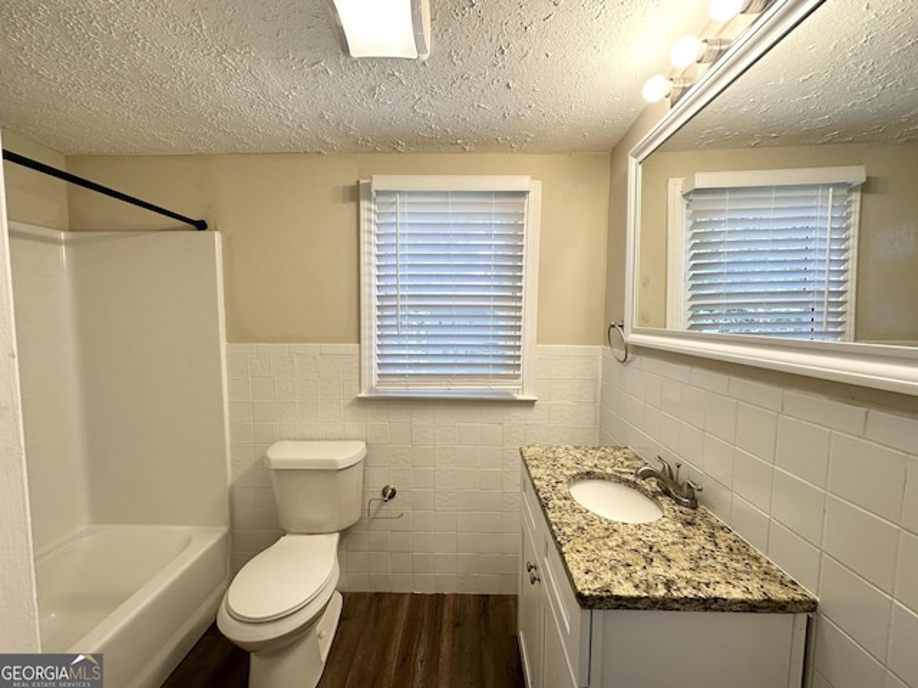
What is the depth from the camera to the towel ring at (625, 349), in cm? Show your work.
Opposite edges: (612, 322), (622, 364)
Actual size across the line of sight ≈ 19.1 cm
Apparent size = √((622 - 612)² + (364 - 322)²) = 43 px
Focal length ≈ 360 px
Distance = focal length · actual size / apparent size = 360 · 19.1 / 43 = 159.9 cm
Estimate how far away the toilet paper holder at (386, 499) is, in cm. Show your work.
Opposite edges: (366, 514), (403, 514)
Actual size across the line of sight ≈ 18.4 cm
Apparent size = 403 - 366 = 37 px
Distance = focal length · actual size / apparent size = 360 · 18.4 / 37 = 179.0 cm
